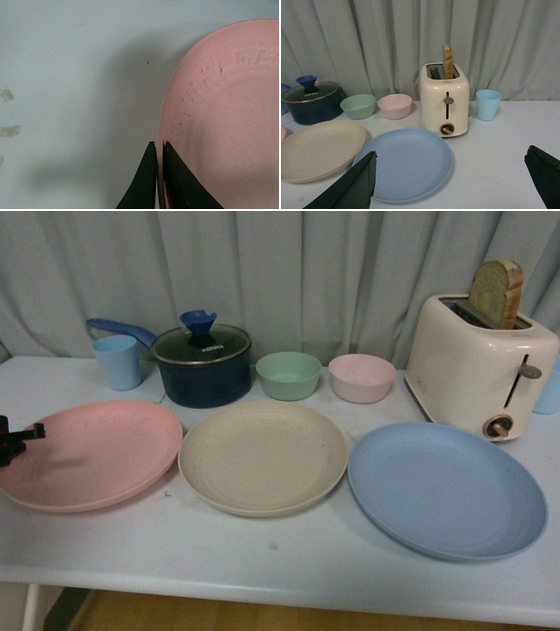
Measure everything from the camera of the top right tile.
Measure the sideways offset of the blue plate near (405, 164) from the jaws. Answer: 6.4 centimetres left
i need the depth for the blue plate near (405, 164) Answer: 43.0 centimetres
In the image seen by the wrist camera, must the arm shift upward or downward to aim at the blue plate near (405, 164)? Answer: down
